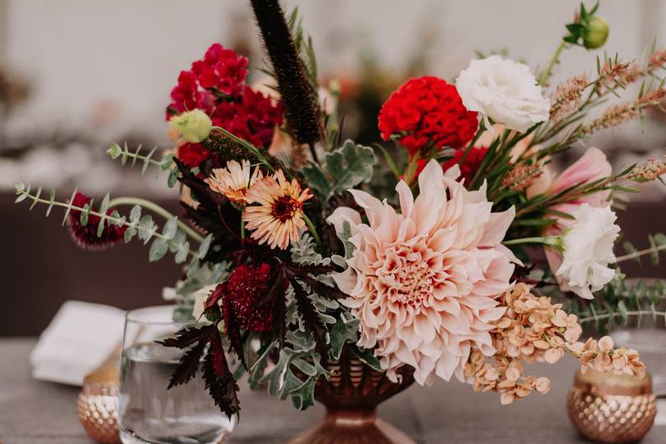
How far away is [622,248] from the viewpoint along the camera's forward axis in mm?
1658

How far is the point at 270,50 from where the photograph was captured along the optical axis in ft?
2.03

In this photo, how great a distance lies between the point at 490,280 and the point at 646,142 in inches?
140

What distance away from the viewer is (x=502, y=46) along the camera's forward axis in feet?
15.1

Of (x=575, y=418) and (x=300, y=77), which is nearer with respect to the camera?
(x=300, y=77)

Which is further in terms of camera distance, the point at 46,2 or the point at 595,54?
the point at 46,2

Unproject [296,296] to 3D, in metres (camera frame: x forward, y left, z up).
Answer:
(0.59, 0.03, -0.06)

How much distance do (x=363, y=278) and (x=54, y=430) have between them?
447 millimetres

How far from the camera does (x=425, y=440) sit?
2.60 ft

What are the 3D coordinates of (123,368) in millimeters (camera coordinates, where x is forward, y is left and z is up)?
(684, 198, -138)

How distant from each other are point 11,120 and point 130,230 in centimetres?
436

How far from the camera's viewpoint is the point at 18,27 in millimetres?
4789

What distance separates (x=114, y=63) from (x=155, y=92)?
1.06 ft

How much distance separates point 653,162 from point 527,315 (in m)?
0.19

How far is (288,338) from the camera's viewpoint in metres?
0.62

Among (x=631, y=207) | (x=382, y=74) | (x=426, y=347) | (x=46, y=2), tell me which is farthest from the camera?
(x=46, y=2)

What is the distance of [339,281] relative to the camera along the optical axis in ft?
1.99

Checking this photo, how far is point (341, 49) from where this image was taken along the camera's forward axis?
15.5 feet

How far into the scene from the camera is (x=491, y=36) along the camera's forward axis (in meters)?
4.85

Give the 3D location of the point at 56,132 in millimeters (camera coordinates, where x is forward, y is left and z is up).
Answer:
(4111, 1559, 506)

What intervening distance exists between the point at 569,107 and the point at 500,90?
94mm

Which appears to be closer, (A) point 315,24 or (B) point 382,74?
(B) point 382,74

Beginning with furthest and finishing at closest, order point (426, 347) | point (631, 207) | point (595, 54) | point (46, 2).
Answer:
1. point (46, 2)
2. point (631, 207)
3. point (595, 54)
4. point (426, 347)
